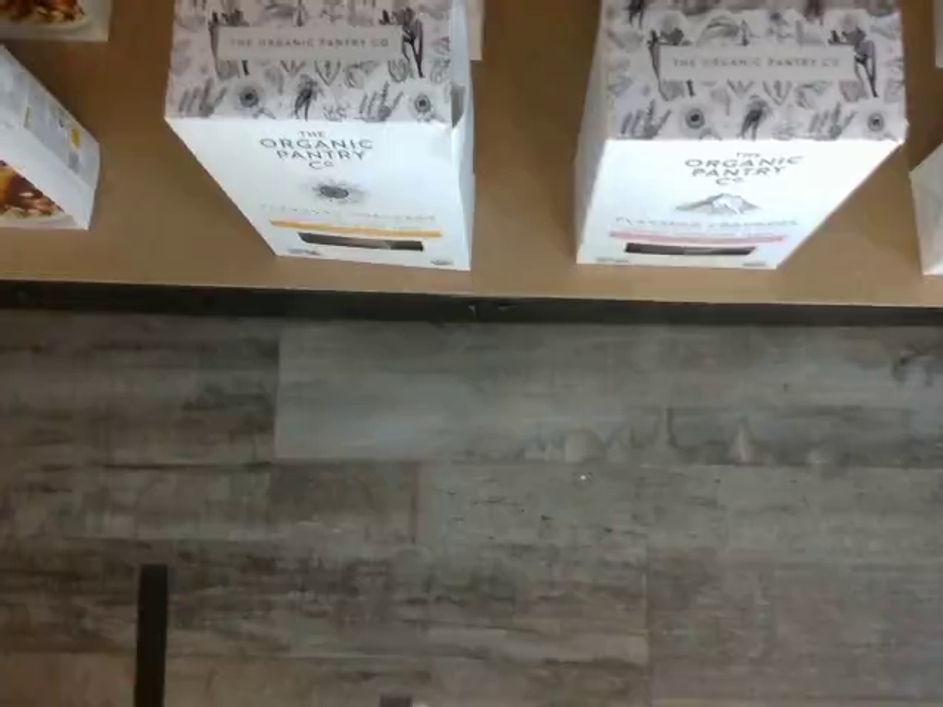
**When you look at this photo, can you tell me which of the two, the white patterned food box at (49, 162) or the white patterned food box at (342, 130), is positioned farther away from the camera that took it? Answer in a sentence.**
Of the white patterned food box at (49, 162) and the white patterned food box at (342, 130), the more distant from the viewpoint is the white patterned food box at (49, 162).

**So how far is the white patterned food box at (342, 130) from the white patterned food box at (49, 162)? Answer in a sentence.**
The straight-line distance between the white patterned food box at (342, 130) and the white patterned food box at (49, 162) is 22.1 centimetres.

